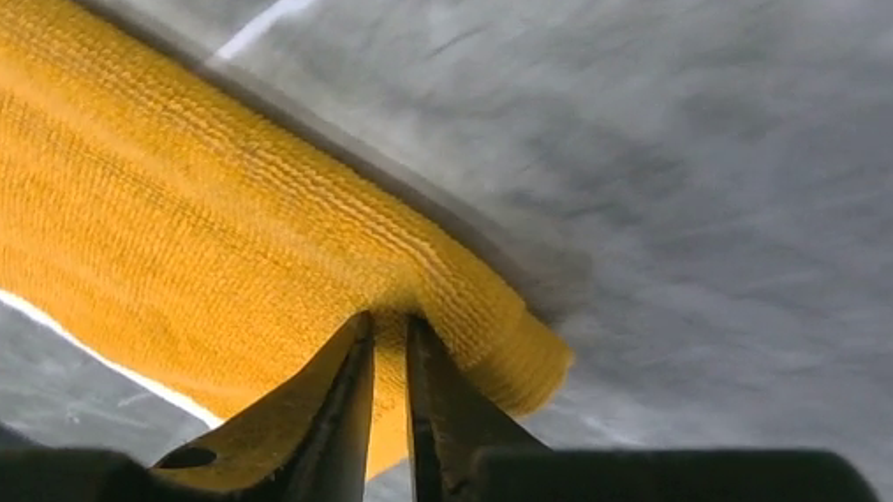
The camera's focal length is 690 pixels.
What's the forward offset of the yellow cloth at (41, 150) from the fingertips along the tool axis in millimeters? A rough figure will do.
Still 26 millimetres.

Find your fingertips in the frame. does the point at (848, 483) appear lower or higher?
In the frame, the point at (848, 483) appears lower than the fingertips.

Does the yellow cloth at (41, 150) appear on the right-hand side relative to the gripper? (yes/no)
no

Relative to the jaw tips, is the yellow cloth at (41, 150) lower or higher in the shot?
In the shot, the yellow cloth at (41, 150) appears higher than the jaw tips.

